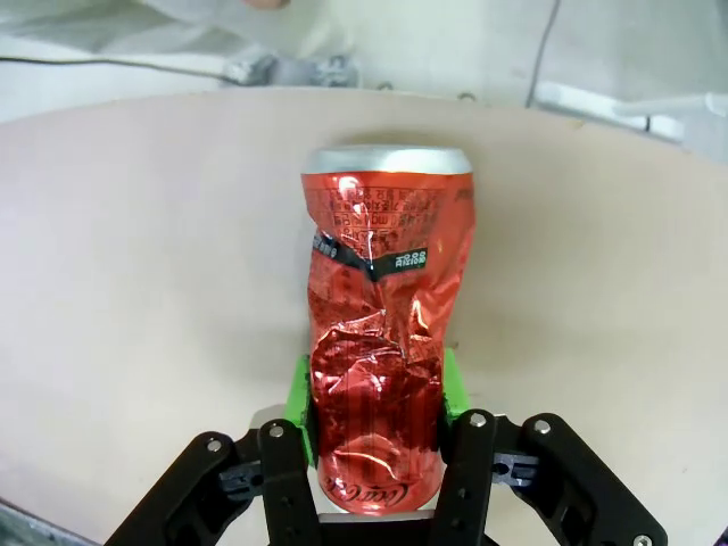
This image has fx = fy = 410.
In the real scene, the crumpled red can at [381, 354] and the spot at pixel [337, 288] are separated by 0.9 inches, point to point.
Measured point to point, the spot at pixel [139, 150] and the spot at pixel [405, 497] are 6.5 inches apart.
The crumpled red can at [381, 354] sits 4.5 inches from the camera.
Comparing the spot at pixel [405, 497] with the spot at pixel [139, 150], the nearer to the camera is the spot at pixel [405, 497].
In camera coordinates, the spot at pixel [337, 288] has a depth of 4.5 inches.
